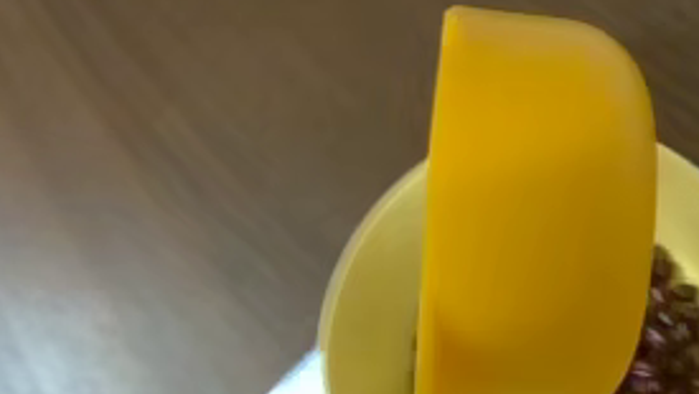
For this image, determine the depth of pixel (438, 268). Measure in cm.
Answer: 9.7
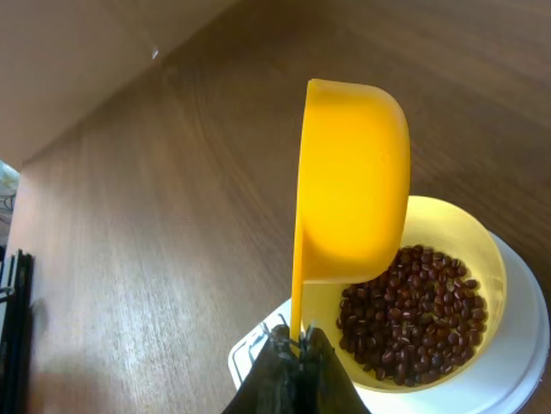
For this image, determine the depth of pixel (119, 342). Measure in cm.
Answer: 43.4
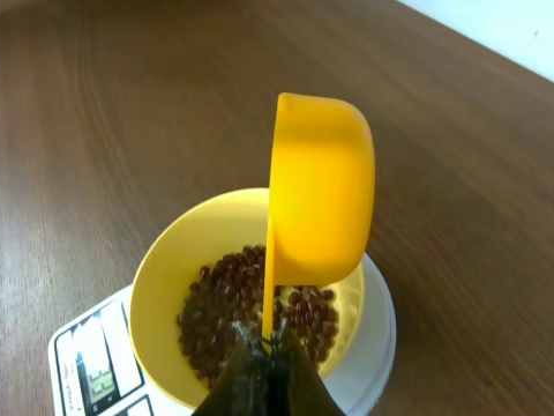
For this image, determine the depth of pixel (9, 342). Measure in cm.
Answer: 28.6
